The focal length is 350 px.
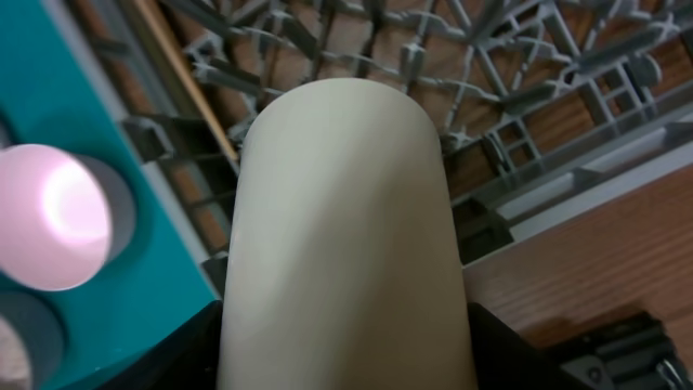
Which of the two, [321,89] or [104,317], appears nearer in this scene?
[321,89]

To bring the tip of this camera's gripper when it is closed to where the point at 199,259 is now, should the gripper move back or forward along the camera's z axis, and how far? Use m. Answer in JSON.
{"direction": "forward", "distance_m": 0.110}

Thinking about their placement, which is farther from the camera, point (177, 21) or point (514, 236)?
point (177, 21)

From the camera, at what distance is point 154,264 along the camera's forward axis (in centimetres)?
32.4

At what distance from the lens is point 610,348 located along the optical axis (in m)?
0.262

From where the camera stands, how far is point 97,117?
0.311 m

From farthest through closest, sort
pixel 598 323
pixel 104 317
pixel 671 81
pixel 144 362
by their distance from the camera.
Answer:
pixel 104 317
pixel 598 323
pixel 671 81
pixel 144 362

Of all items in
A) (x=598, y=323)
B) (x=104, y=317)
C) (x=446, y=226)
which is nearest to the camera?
(x=446, y=226)

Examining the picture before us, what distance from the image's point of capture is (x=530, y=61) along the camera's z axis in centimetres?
23.8

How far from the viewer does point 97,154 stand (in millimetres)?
316

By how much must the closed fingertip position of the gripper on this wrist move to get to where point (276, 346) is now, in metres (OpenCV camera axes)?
(-0.013, -0.004, -0.024)

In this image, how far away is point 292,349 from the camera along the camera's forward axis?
70 millimetres

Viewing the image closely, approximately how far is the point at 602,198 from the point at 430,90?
136 mm

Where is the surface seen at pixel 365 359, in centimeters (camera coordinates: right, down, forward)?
(0.4, 3.3, 6.9)

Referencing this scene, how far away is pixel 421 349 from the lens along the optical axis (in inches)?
2.89

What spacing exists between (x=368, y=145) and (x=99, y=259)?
0.312 m

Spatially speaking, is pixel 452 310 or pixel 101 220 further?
pixel 101 220

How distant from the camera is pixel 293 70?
28.2 cm

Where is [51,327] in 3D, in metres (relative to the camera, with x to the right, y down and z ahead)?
(-0.278, 0.128, 0.332)

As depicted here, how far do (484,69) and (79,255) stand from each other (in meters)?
0.368

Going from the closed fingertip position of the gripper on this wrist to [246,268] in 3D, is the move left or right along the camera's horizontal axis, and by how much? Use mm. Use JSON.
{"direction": "left", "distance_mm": 23}

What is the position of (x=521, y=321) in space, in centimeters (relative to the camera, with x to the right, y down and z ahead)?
(14.6, 10.5, 28.7)

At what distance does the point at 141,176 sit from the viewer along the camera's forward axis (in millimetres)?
313

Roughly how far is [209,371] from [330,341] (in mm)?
33

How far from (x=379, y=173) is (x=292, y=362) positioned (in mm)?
45

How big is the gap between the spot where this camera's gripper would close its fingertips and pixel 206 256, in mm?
136

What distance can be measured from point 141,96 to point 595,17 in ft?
0.981
